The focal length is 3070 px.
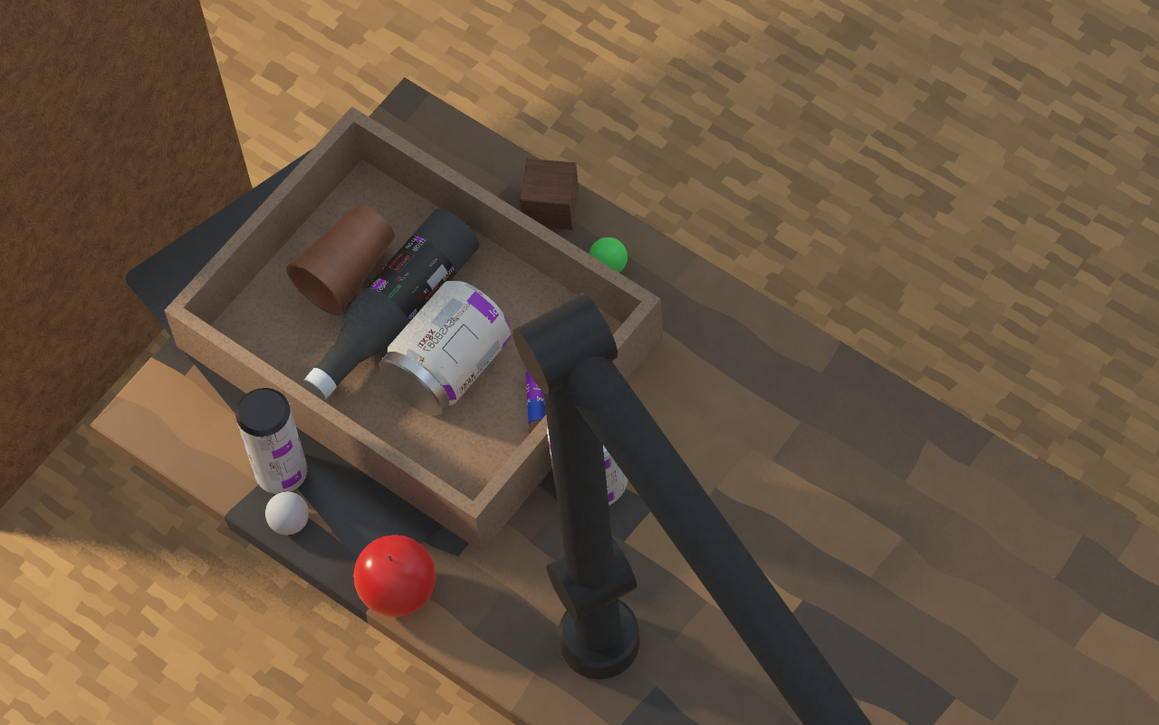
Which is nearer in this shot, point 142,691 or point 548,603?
point 548,603

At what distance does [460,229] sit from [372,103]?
0.930 m

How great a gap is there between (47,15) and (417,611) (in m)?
0.791

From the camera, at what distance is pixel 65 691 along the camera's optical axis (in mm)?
3652

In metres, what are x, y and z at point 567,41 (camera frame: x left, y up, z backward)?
(0.016, 0.425, -4.064)

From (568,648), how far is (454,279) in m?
0.448

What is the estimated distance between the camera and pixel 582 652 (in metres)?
2.930

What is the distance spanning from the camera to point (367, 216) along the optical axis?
10.314 feet

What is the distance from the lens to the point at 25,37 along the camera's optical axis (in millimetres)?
3271

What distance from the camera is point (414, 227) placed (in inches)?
126.31

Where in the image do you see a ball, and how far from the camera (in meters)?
[287, 513], 3.014 meters

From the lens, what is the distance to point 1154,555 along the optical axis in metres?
2.983

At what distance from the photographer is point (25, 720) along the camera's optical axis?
3.637m

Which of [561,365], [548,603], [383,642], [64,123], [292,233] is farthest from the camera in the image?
[383,642]

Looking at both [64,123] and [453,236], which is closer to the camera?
[453,236]

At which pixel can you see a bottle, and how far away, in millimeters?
(395,297), 3102 millimeters

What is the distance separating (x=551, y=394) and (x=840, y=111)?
158.8 cm

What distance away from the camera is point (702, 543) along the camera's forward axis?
242.3 cm

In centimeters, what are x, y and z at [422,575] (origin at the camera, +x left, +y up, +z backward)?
(15.1, -20.4, -295.1)
